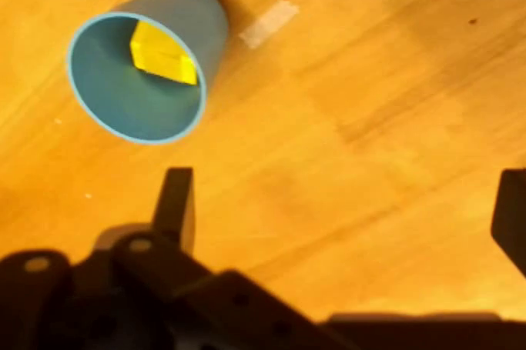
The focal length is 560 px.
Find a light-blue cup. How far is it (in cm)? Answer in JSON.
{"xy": [149, 107], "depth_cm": 35.1}
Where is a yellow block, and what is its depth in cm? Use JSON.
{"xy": [159, 55], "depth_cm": 35.0}
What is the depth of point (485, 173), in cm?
38.0
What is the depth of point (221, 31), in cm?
34.6
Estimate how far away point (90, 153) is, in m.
0.458
